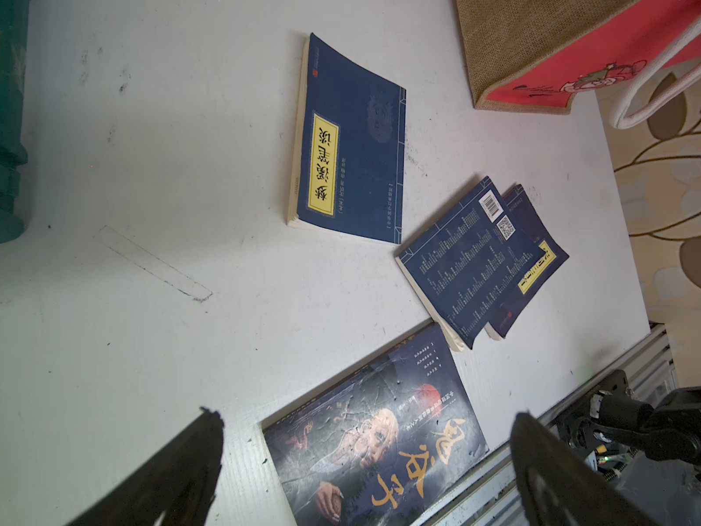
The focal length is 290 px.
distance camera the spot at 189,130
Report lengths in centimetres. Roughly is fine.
27
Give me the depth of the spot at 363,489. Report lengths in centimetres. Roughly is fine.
28
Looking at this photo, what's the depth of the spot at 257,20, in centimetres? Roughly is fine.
31
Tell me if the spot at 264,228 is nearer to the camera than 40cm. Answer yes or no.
yes
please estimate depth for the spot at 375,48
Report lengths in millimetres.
361
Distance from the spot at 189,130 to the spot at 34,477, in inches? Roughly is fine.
10
